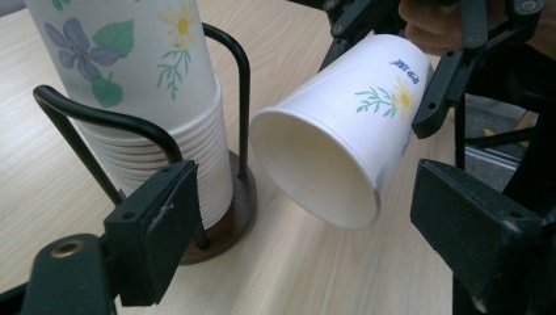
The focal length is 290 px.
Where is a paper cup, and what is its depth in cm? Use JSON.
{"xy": [331, 137], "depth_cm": 9.8}
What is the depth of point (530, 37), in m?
0.133
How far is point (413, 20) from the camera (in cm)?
18.1
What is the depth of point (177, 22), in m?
0.106
